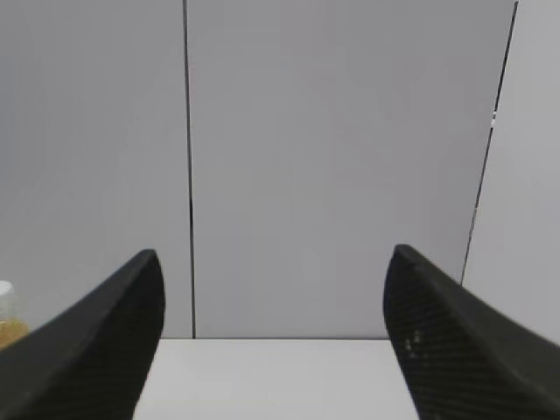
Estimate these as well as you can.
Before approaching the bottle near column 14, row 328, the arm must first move 10.6 inches to the left and 9.4 inches down.
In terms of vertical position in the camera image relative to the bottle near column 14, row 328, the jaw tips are further up.
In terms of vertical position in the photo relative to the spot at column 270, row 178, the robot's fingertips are further down.
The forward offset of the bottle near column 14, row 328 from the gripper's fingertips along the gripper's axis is 10.1 inches.
